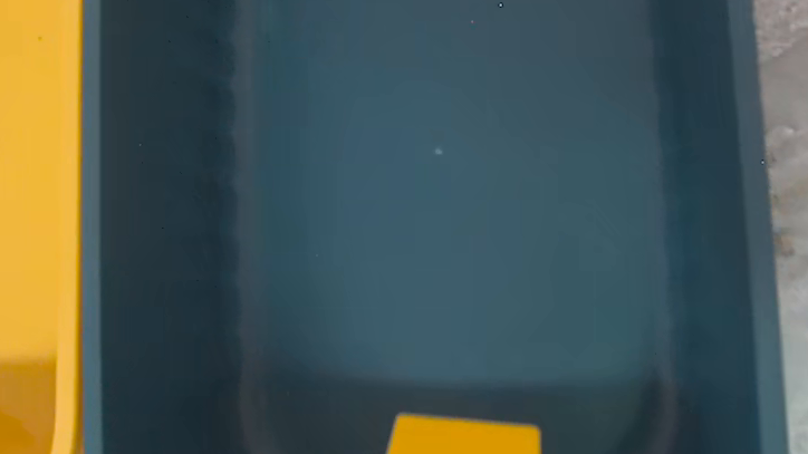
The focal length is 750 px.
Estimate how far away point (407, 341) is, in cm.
23.5
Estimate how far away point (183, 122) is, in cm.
22.8
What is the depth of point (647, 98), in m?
0.226
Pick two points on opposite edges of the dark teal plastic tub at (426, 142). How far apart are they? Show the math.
Real span ≈ 16.1 cm
Edges: (87, 166), (759, 118)
Apparent span = √((759 - 87)² + (166 - 118)²) = 674 px
